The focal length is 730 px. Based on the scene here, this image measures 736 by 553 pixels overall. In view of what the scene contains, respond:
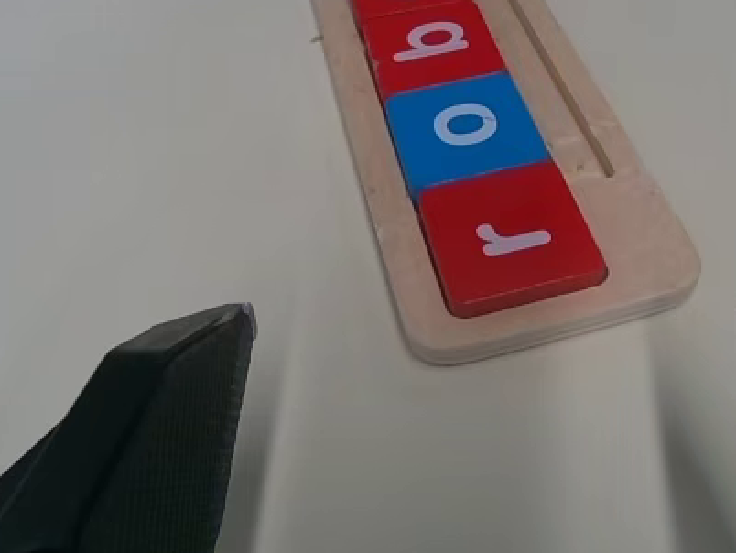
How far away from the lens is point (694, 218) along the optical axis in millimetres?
149

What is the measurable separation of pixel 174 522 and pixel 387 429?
0.058 meters

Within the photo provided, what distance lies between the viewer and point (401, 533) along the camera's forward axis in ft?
0.395

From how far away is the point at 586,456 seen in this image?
12.3 centimetres

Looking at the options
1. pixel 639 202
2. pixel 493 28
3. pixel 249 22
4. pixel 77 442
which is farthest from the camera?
pixel 249 22

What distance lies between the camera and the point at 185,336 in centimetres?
8.7

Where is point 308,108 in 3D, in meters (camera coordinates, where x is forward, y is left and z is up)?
(0.184, 0.015, 0.042)

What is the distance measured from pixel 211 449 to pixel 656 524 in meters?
0.073

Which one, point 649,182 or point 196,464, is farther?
point 649,182

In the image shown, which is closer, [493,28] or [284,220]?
[284,220]

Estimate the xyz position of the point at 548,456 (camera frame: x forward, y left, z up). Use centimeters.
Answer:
(12.4, -3.1, -3.1)

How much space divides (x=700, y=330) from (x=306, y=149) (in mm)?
98

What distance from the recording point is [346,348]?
0.141 metres

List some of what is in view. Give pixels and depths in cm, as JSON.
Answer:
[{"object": "wooden tray", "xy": [623, 215], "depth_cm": 14.4}]

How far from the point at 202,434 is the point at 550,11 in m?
0.151

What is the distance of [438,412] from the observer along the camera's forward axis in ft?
0.431

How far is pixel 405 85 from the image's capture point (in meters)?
0.169

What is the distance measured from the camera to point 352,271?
151 mm
